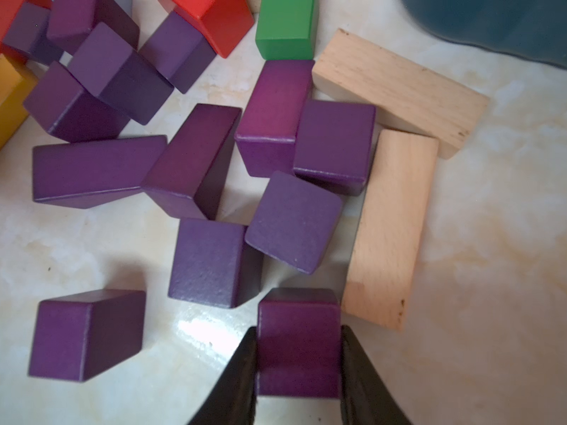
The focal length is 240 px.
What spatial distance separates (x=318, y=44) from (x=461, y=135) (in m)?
0.088

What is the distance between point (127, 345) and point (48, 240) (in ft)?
0.287

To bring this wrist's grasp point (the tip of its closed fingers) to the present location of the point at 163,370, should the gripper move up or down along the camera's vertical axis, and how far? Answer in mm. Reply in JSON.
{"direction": "down", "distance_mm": 27}

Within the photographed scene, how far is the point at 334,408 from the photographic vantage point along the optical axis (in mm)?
106

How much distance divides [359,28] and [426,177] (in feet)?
0.290

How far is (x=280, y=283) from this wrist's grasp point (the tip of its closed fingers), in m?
0.028

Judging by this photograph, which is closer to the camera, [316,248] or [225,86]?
[316,248]

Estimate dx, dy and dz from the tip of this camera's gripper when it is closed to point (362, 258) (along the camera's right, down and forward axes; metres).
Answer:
(0.027, -0.030, 0.001)

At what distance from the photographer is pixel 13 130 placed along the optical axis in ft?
0.565

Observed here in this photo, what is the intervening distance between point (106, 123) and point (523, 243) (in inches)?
8.63

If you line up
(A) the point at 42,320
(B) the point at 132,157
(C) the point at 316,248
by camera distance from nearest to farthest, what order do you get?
(C) the point at 316,248
(A) the point at 42,320
(B) the point at 132,157

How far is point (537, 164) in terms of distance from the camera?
0.323ft

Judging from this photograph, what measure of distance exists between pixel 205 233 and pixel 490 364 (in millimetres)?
127

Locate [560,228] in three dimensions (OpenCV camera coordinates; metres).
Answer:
(0.117, 0.007, 0.094)

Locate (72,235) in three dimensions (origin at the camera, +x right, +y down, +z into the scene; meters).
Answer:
(-0.127, 0.013, 0.152)

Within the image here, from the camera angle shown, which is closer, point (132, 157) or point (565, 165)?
point (565, 165)

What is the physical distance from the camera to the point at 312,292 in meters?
0.102

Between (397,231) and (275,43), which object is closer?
(397,231)

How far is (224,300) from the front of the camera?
93mm

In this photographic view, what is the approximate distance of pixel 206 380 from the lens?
0.398 ft

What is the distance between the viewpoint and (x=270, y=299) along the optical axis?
0.089 meters

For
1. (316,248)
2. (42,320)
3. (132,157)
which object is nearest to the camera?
(316,248)

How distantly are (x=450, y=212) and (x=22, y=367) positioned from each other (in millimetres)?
243

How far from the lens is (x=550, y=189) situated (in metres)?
0.096

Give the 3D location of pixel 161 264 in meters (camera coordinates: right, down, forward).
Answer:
(-0.067, 0.026, 0.135)

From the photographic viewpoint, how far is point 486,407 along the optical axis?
0.093m

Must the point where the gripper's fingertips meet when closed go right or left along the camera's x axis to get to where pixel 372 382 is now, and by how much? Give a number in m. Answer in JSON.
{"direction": "right", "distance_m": 0.020}
